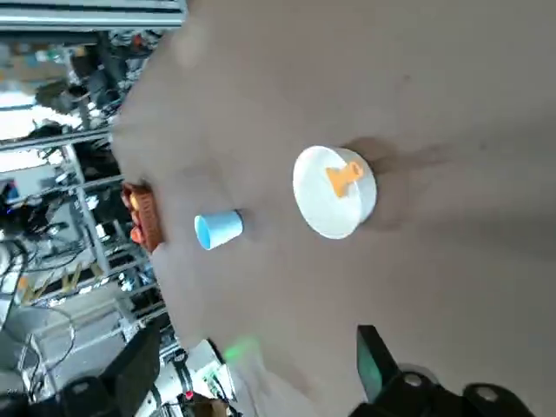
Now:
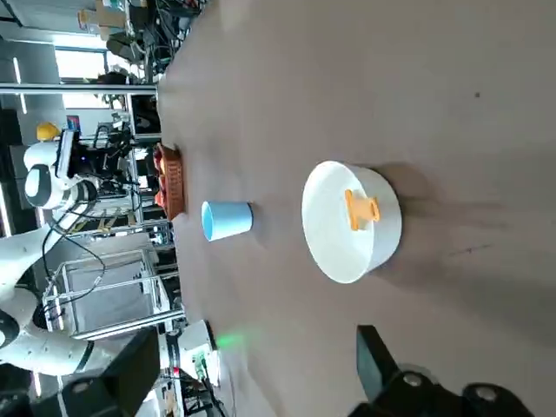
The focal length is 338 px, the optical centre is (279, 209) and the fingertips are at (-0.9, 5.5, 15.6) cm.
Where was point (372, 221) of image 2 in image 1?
[355, 181]
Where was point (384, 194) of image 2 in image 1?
[359, 160]
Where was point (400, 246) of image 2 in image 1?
[378, 199]
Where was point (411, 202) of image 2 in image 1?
[378, 164]
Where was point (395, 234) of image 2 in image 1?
[372, 192]
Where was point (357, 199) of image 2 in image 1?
[337, 171]
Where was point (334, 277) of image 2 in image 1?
[332, 236]
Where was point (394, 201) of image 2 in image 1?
[367, 166]
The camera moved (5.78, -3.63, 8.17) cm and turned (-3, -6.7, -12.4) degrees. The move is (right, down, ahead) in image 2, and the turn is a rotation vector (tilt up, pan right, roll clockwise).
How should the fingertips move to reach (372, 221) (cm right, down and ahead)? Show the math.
Same point in image 1: (355, 181)
Lens distortion: small
With the camera's turn undone = (355, 181) rotated by (3, 6.7, 12.4) degrees = (404, 184)
Disparity in y = 184 - 221 = -37 px
Pixels from centre = 184 - 209 = -25 px
Depth = (focal length · move down - pixels from centre · move ahead) / disparity = (338 · (-3.63) - (-25) · 8.17) / (-37) = (-1226.94 - (-204.25)) / (-37) = -1022.69 / (-37) = 27.6 cm
Right of the camera = (x - centre x) · depth / focal length = (372 - 279) · 27.6 / 338 = 7.6 cm
Down from the camera = (y - centre y) · depth / focal length = (221 - 209) · 27.6 / 338 = 1.0 cm
From the fingertips = (right, down, depth) - fingertips = (7.6, 1.0, 27.6) - (-0.9, 5.5, 15.6) = (8.5, -4.5, 12.0) cm
Between the fingers? no
